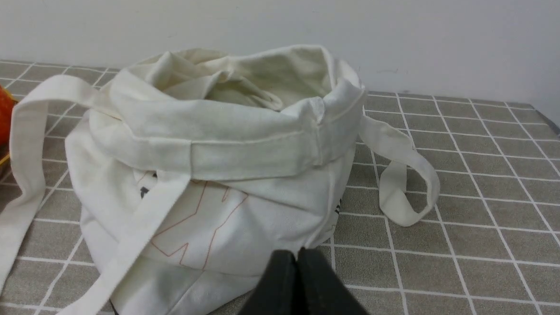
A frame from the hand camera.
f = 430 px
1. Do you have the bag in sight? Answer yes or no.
Yes
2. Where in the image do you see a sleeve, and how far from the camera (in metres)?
Can't see any sleeve
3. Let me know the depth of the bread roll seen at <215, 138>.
No bread roll visible
